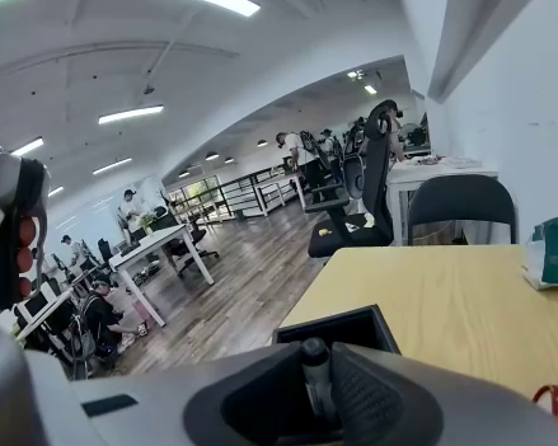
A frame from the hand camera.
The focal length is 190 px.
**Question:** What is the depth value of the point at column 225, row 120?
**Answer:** 4.13 metres.

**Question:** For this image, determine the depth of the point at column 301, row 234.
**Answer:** 2.83 metres.

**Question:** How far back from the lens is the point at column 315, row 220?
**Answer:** 3.21 metres.

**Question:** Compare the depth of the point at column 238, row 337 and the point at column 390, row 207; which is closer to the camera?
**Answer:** The point at column 390, row 207.

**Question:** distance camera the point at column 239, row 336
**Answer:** 1.31 metres.

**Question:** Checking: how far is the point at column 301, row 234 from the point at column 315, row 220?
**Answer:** 0.52 metres.

